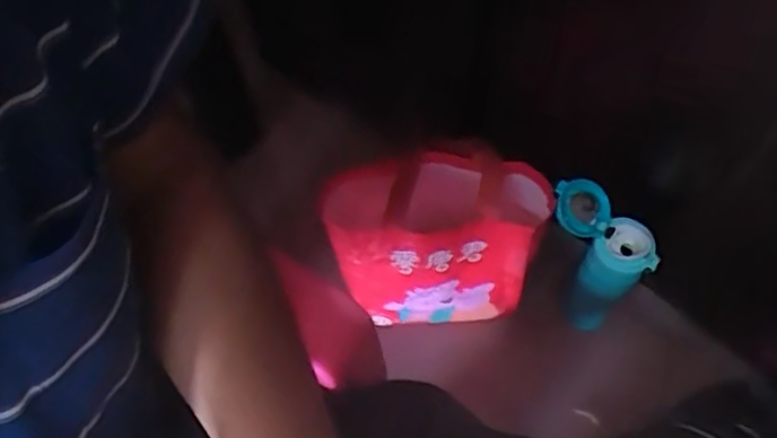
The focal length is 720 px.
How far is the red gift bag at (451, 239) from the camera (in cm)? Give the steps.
Endpoints: (320, 212), (552, 212)
Physical span ≈ 27.1 cm
Span in pixels = 552 − 320 = 232 px
Depth = focal length × physical span ÷ span in pixels = 720 × 27.1 ÷ 232 = 84.1 cm
